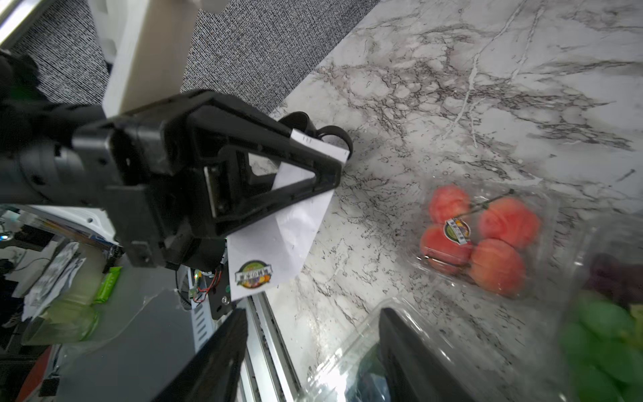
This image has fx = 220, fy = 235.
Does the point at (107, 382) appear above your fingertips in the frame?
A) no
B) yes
A) no
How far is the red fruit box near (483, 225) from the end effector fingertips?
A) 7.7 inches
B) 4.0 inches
A) 7.7 inches
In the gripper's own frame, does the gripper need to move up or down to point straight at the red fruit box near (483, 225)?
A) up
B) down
B) down
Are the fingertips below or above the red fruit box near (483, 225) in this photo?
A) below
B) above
A) below
